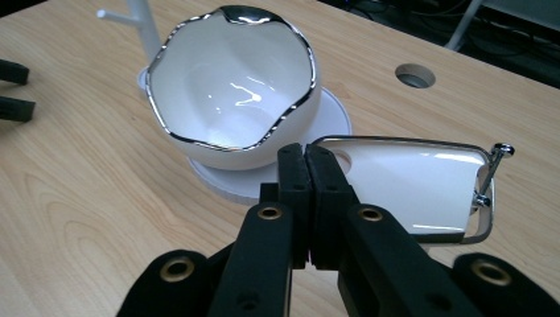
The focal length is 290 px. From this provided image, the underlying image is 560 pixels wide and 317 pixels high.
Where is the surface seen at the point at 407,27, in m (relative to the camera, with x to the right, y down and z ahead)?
(0.736, -0.755, 1.642)

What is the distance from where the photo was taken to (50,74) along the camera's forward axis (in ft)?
1.166

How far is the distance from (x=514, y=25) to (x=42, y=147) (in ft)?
6.886

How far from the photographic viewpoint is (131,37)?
40.6 centimetres

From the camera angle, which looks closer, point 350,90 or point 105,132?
point 105,132

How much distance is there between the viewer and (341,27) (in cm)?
42.8

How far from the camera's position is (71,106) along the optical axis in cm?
32.4

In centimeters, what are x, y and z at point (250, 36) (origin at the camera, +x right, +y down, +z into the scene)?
(-2.6, -10.9, 25.5)

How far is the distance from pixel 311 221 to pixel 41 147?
0.325 m

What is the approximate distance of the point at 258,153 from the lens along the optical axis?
20.4cm

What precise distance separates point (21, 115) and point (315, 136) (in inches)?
11.97

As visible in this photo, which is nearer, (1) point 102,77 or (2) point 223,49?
(2) point 223,49

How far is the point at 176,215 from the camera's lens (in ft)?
0.806

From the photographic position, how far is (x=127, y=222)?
0.242 m

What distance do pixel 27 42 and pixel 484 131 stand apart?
0.591 meters

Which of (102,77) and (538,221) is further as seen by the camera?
(102,77)

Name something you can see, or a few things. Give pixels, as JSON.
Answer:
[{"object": "saucer", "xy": [408, 184]}]

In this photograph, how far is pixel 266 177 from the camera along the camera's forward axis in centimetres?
25.2
